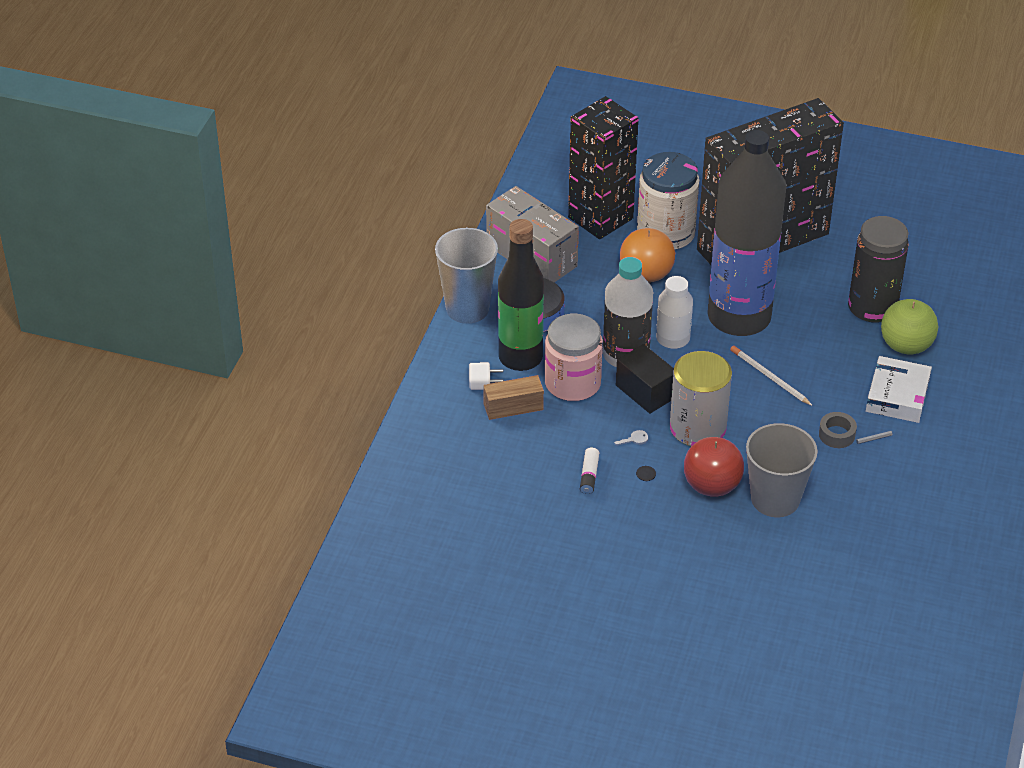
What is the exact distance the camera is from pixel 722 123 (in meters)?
3.378

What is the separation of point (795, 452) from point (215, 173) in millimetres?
1489

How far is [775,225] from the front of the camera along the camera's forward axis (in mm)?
2929

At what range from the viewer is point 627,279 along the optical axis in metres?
2.920

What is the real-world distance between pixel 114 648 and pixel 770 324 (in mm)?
1357

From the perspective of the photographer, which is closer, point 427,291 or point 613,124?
point 613,124

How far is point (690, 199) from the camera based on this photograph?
311.7 centimetres

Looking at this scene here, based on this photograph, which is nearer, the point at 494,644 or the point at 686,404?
the point at 494,644

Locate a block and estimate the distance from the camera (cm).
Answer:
(645,378), 292.6 cm

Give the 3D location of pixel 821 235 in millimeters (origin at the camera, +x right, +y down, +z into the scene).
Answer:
(441, -212, 3194)

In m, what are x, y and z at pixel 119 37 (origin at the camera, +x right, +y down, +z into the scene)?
(-0.874, -0.771, 4.988)

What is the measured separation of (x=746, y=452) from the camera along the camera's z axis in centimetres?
290.2

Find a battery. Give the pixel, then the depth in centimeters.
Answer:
[589,471], 285.4 centimeters

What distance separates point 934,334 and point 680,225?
391 mm

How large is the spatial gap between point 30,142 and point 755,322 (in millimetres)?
1527

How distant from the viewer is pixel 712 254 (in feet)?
9.892

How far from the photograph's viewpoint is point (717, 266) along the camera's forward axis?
2995 mm

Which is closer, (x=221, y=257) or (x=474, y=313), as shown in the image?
(x=474, y=313)

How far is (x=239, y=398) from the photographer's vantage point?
13.779 feet
